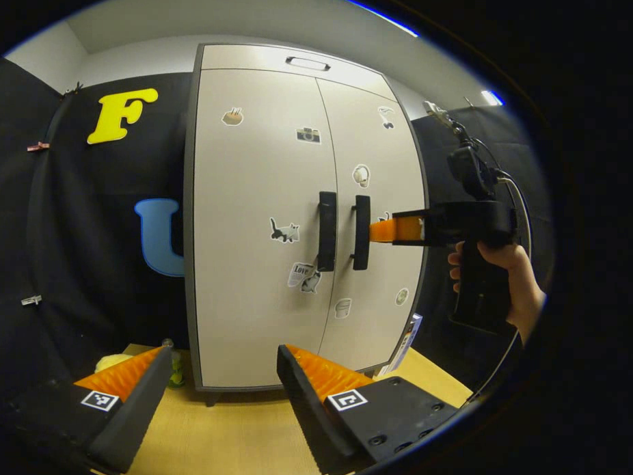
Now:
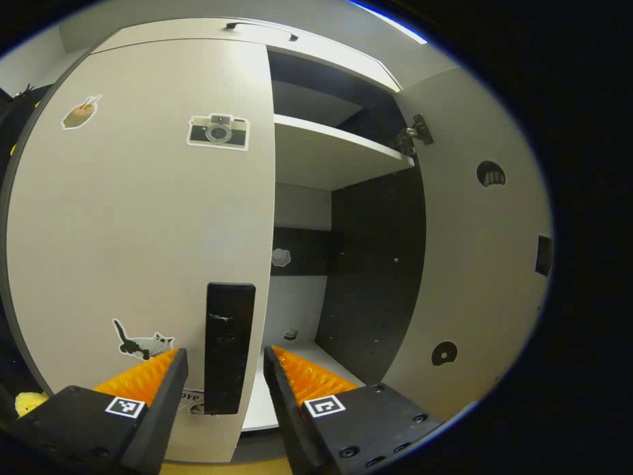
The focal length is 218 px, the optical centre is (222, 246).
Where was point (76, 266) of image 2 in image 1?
[251, 192]
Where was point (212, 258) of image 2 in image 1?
[315, 188]
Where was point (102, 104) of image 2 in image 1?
[245, 114]
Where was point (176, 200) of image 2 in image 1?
[298, 164]
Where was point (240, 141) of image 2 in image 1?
[318, 141]
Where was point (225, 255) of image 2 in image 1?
[319, 187]
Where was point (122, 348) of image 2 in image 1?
[273, 235]
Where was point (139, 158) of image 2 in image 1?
[278, 146]
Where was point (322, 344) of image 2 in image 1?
hidden
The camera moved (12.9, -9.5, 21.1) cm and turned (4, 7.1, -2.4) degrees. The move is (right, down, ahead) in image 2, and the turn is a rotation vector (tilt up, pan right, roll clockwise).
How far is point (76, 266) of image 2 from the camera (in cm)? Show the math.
In image 1: (251, 192)
Lens distortion: too large to triangulate
Depth ~ 15.2 cm
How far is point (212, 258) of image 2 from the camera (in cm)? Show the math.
In image 1: (315, 188)
Lens distortion: too large to triangulate
Depth ~ 15.9 cm
